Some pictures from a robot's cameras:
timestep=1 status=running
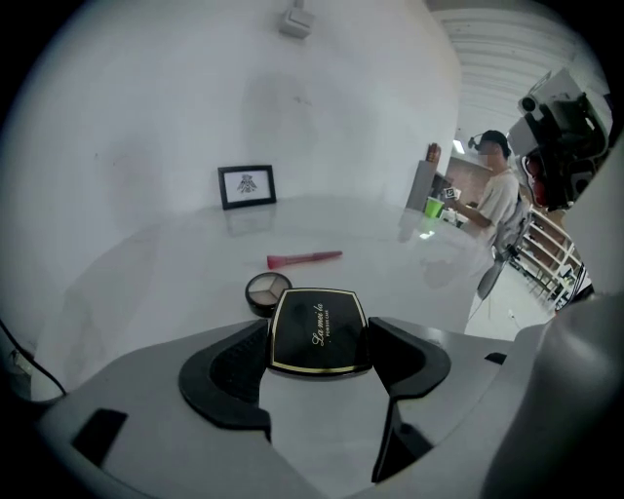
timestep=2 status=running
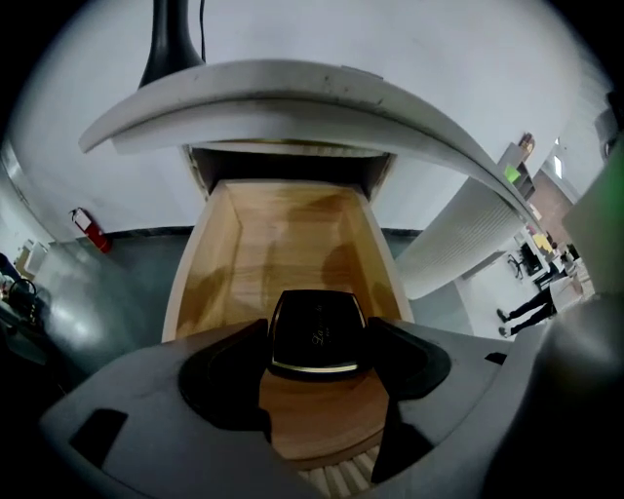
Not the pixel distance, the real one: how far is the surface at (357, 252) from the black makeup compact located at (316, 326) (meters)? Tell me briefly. approx 0.139 metres
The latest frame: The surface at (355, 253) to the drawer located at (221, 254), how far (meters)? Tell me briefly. I get 0.196 metres.
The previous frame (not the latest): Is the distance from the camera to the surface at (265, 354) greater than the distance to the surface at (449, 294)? nope
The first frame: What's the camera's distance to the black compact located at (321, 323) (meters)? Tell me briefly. 0.098 metres, roughly.
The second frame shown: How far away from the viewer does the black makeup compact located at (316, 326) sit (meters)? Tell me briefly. That's 0.099 metres.
